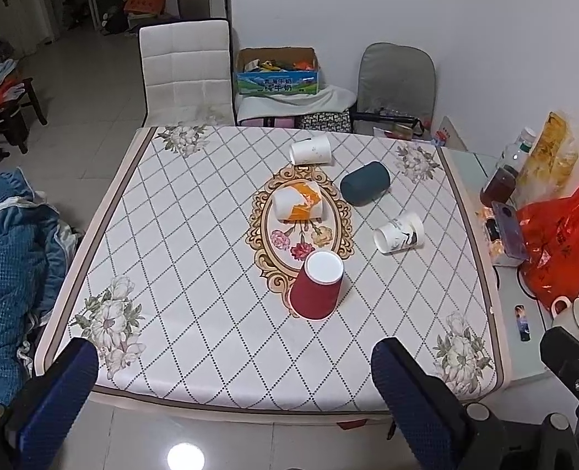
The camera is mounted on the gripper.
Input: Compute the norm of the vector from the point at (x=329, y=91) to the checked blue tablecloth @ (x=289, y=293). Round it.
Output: I can't tell, because I don't see any checked blue tablecloth.
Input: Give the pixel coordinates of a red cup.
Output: (x=317, y=286)
